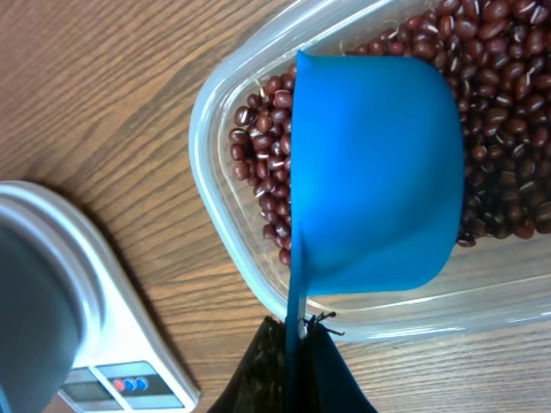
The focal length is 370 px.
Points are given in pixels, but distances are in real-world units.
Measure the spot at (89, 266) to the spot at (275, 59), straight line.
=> roughly 214 millimeters
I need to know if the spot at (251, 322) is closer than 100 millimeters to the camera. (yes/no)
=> no
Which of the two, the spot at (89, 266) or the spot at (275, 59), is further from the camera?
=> the spot at (89, 266)
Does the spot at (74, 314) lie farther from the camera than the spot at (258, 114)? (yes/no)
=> yes
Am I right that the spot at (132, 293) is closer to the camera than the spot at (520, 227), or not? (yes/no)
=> no
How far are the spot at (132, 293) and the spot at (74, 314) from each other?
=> roughly 39 millimeters
